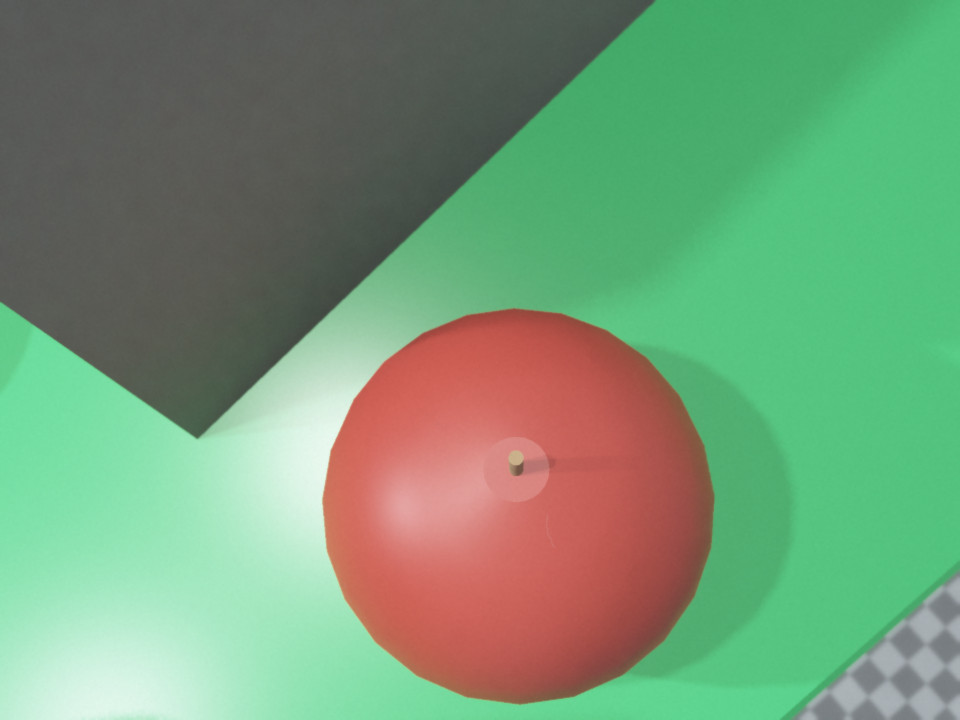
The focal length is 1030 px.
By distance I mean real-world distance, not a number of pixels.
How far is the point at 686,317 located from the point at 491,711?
108 mm

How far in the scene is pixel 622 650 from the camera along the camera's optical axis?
0.188 meters

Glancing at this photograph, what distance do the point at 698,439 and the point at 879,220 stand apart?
0.347ft

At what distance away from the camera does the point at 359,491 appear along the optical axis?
189 mm

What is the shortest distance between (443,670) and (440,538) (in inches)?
1.12

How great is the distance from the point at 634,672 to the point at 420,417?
0.094 m

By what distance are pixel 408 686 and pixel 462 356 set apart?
9.2 cm

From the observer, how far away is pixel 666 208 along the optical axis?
272mm

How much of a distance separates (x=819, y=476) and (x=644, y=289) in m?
0.063

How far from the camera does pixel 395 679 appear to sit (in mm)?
241

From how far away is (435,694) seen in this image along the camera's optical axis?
9.42 inches

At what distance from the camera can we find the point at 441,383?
0.620 feet

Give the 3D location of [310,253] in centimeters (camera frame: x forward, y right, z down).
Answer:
(23.4, -3.9, -2.4)

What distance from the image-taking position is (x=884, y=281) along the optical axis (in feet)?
0.866

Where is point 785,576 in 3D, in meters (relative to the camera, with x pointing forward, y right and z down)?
(0.244, 0.073, 0.051)

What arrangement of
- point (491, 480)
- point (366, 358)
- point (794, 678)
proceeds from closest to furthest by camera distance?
point (491, 480)
point (794, 678)
point (366, 358)

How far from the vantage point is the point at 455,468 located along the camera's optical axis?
7.11 inches

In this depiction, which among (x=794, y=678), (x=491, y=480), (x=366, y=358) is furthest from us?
(x=366, y=358)

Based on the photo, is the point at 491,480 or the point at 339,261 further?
the point at 339,261

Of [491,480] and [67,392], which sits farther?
[67,392]

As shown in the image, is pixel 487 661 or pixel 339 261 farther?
pixel 339 261

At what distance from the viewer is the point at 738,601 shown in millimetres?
243

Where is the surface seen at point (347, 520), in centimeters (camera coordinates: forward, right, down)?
(19.1, -2.5, 3.0)
